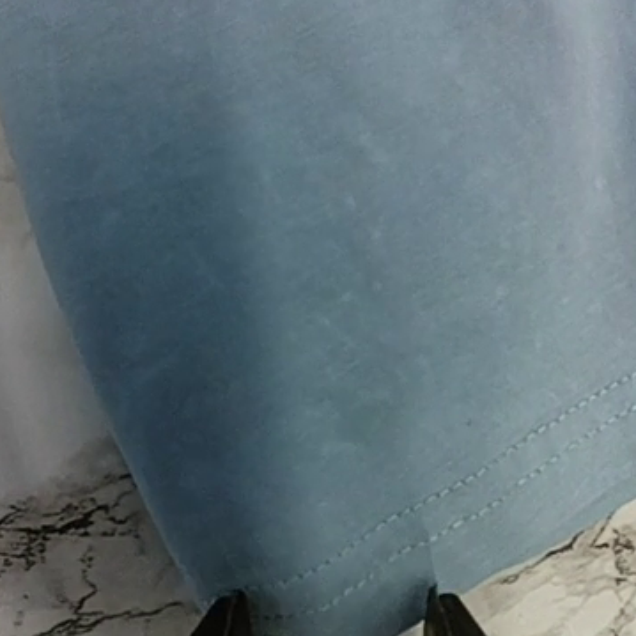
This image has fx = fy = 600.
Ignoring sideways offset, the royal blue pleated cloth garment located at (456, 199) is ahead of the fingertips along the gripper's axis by 3.0 cm.
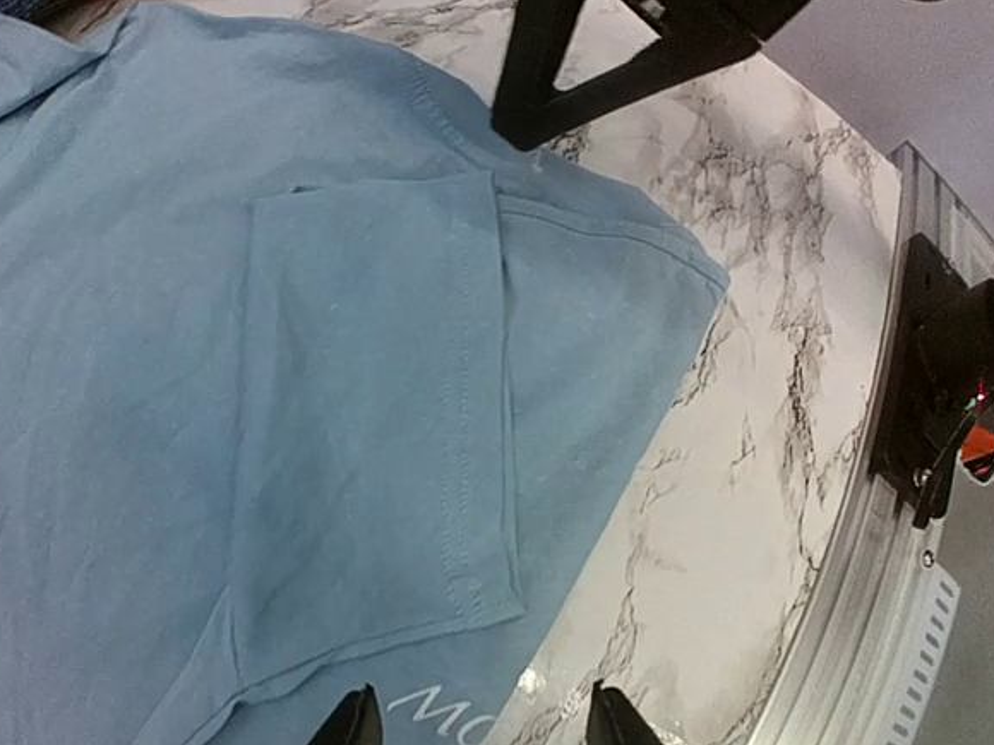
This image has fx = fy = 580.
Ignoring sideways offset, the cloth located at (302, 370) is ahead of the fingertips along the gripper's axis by 12.9 cm.
